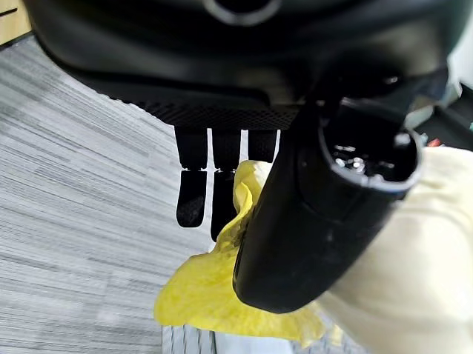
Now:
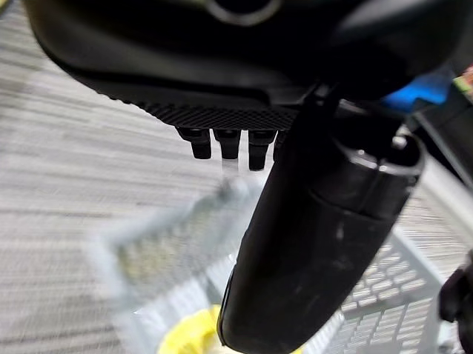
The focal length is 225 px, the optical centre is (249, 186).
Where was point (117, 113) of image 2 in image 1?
[105, 159]
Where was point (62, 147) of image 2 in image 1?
[34, 182]
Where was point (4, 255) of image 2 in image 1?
out of view
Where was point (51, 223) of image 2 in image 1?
out of view
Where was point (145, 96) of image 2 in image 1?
on the gripper
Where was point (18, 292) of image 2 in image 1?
out of view
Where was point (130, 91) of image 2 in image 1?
on the gripper
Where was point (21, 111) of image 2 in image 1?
[6, 136]
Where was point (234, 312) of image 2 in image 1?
on the gripper
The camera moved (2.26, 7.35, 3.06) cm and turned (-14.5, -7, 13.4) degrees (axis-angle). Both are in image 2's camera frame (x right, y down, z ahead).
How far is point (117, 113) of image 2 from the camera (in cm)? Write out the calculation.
Match in image 1: (105, 159)
Lens distortion: small
Corrected for the turn = (105, 159) rotated by (14.5, 7, -13.4) degrees = (127, 134)
Shift in y = 134 − 113 = 21 px
Pixels from centre = 134 − 186 = -52 px
Depth = (focal length × move down − pixels from centre × move ahead) / shift = (225 × 7.35 − (-52) × 3.06) / 21 = (1653.75 − (-159.12)) / 21 = 1812.87 / 21 = 86.3 cm
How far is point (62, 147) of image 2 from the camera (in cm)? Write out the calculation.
Match in image 1: (34, 182)
Lens distortion: small
Corrected for the turn = (34, 182) rotated by (14.5, 7, -13.4) degrees = (78, 171)
Shift in y = 171 − 147 = 24 px
Pixels from centre = 171 − 186 = -15 px
Depth = (focal length × move down − pixels from centre × move ahead) / shift = (225 × 7.35 − (-15) × 3.06) / 24 = (1653.75 − (-45.9)) / 24 = 1699.65 / 24 = 70.8 cm
